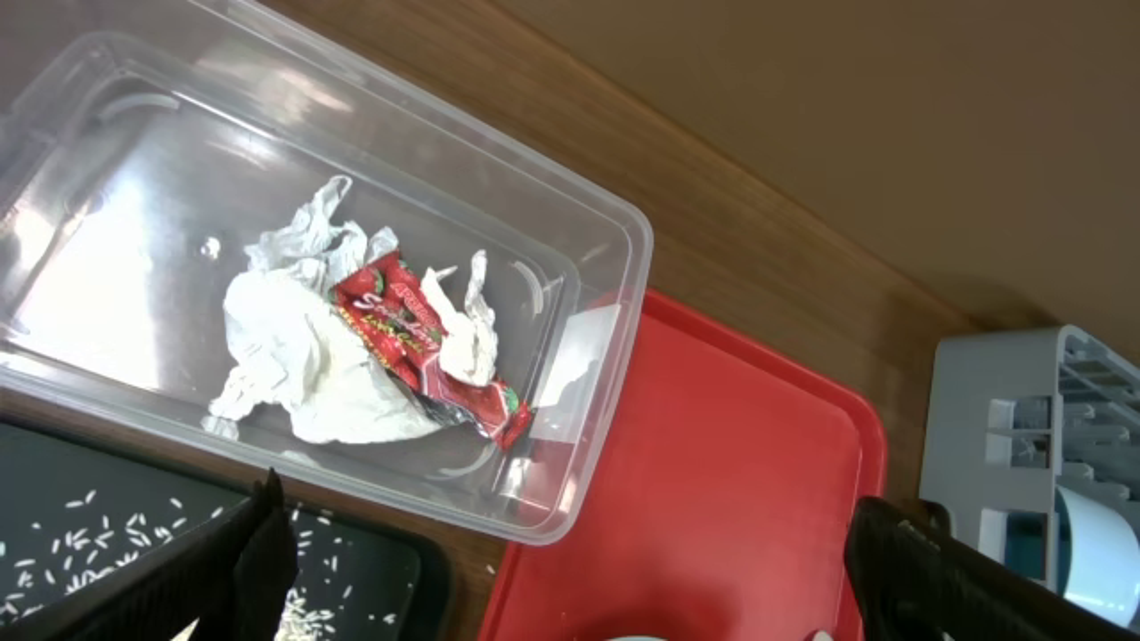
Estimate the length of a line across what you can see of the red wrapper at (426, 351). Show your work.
Physical span: about 13.7 cm
Edge pixels: (358, 271), (508, 448)
Apparent span = sqrt((508 - 358)^2 + (448 - 271)^2) = 232 px
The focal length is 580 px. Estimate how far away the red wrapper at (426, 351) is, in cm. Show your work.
Depth = focal length * physical span / apparent span = 580 * 13.7 / 232 = 34.2 cm
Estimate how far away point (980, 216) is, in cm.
45.6
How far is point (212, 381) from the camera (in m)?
0.309
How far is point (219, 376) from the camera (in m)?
0.310
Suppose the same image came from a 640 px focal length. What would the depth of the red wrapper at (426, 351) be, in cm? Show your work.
Depth = focal length * physical span / apparent span = 640 * 13.7 / 232 = 37.8 cm
